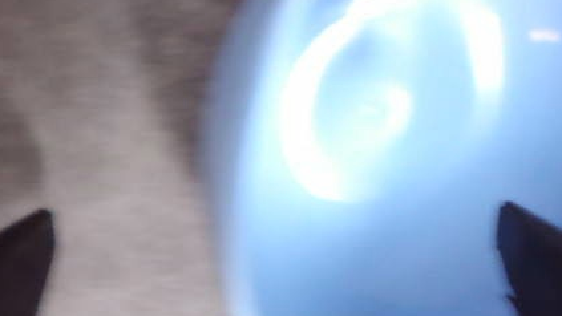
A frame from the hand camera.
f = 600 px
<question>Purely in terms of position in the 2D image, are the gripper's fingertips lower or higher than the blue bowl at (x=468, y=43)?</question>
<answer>lower</answer>
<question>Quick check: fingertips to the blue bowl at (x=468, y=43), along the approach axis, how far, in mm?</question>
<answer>around 60 millimeters</answer>
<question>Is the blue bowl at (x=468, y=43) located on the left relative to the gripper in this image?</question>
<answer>no</answer>
